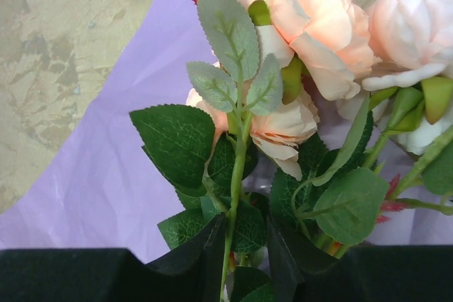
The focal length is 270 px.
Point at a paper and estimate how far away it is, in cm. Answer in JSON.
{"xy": [95, 204], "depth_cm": 21.4}
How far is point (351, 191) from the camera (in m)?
0.11
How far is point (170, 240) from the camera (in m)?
0.13
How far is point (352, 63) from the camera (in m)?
0.10
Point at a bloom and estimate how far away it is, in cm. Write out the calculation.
Pixel: (318, 28)
Edges: (262, 50), (371, 50)
Span in the image = 371 - 262 = 109 px
Actual span: about 4.1 cm
Distance = focal length * actual span / span in the image = 270 * 4.1 / 109 = 10.2 cm
